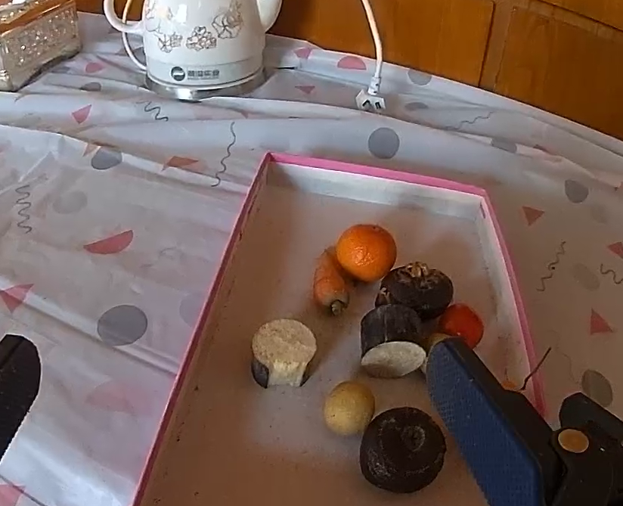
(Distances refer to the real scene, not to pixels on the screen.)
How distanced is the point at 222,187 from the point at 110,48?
404 mm

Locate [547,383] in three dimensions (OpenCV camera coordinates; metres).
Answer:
(0.158, 0.088, 0.271)

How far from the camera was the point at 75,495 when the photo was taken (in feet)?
0.629

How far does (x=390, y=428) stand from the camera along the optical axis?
0.695ft

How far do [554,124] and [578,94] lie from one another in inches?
2.37

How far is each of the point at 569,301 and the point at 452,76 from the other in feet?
1.171

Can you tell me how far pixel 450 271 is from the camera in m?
0.333

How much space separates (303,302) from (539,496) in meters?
0.233

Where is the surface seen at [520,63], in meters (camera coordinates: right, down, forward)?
(0.281, -0.232, 0.524)

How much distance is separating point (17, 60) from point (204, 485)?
0.584 metres

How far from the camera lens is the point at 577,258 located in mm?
376

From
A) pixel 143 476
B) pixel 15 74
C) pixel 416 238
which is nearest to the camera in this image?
pixel 143 476

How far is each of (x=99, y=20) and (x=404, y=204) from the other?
61.4cm

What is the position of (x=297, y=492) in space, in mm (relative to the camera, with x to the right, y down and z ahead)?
(-3, 116, 204)

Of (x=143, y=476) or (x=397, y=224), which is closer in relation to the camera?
(x=143, y=476)

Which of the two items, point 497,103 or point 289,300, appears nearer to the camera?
point 289,300

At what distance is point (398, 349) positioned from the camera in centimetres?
24.2

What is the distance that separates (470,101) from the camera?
0.545 meters

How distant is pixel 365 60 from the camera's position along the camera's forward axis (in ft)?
1.845

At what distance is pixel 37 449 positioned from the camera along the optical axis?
0.198 meters

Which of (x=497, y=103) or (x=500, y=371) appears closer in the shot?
(x=500, y=371)

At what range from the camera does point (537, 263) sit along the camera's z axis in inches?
14.27

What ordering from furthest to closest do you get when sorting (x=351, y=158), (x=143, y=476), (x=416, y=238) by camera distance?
(x=351, y=158), (x=416, y=238), (x=143, y=476)
